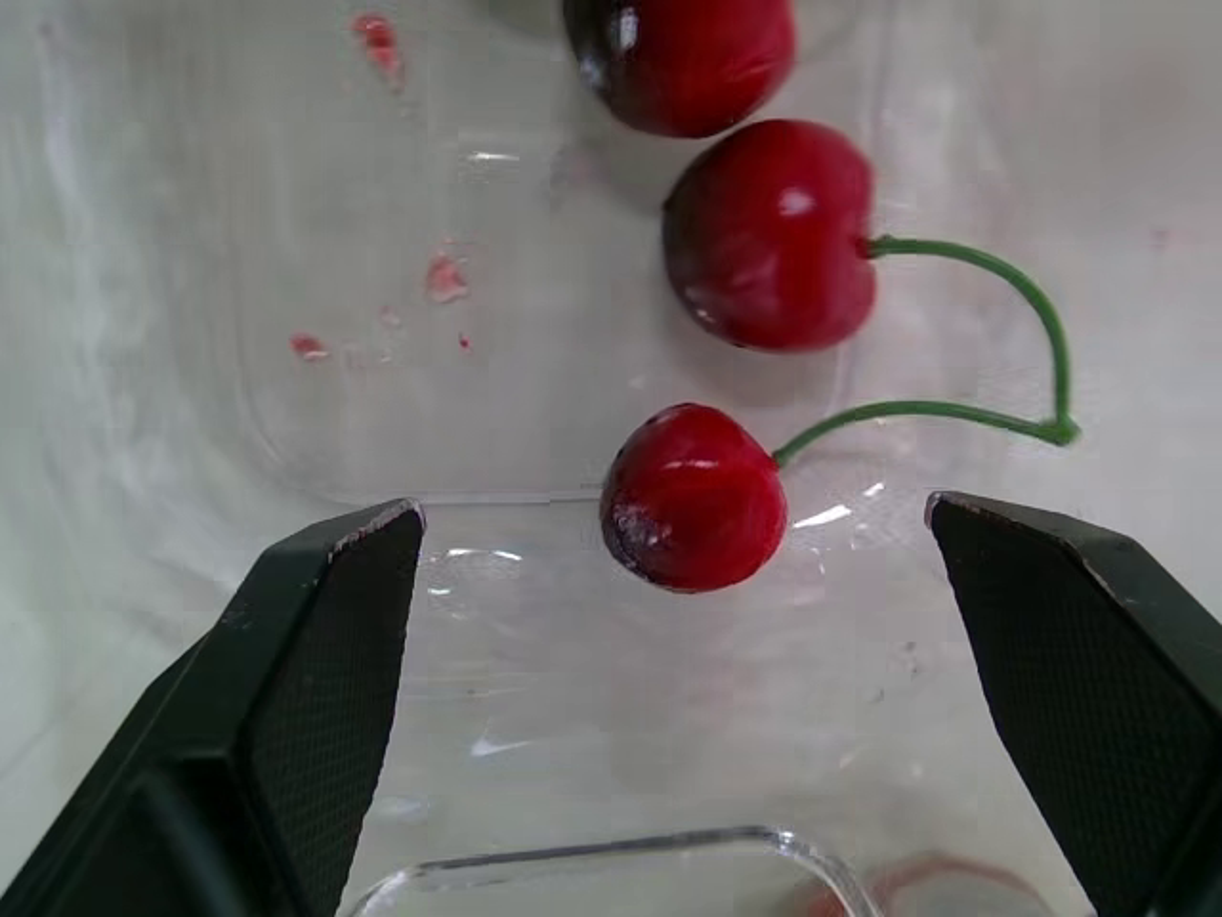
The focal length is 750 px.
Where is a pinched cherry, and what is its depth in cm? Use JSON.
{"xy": [694, 497], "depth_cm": 10.3}
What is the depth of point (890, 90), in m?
0.11
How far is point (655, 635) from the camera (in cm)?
13.3
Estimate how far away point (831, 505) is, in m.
0.13
